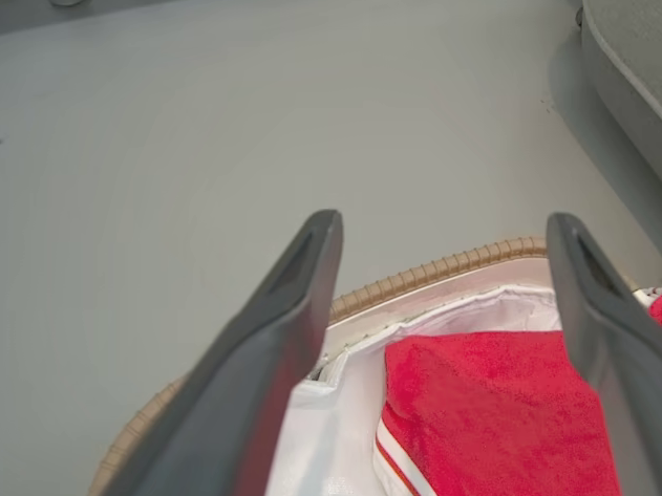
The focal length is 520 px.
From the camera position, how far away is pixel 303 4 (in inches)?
22.29

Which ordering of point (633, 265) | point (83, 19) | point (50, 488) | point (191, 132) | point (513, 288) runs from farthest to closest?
point (83, 19)
point (191, 132)
point (633, 265)
point (50, 488)
point (513, 288)

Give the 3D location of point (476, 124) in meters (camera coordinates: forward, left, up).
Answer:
(0.498, -0.148, 0.126)

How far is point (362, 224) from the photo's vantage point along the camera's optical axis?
45.3 cm

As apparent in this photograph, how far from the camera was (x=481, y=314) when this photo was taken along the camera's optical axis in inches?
12.11

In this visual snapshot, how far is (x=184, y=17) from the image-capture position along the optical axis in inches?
21.89

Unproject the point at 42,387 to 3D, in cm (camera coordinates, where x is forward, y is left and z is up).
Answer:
(40.5, 19.9, -9.6)

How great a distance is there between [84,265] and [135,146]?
0.116 metres

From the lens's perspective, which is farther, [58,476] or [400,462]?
[58,476]

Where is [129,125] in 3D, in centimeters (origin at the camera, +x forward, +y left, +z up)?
(49.7, 18.1, 11.4)

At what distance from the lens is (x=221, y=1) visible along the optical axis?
56.7 centimetres

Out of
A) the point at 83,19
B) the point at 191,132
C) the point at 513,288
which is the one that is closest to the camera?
the point at 513,288

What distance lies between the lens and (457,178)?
472 millimetres

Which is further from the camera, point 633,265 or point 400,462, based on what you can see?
point 633,265

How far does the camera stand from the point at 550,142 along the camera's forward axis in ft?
1.604

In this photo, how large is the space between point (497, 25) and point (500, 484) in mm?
491

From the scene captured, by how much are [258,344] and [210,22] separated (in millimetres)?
551

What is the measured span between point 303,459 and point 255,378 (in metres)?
0.268

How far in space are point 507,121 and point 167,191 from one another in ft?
1.081

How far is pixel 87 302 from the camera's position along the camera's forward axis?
430 mm

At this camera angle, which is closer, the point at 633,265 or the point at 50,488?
the point at 50,488

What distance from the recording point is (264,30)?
548 mm

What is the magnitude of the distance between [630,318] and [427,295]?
0.699 ft
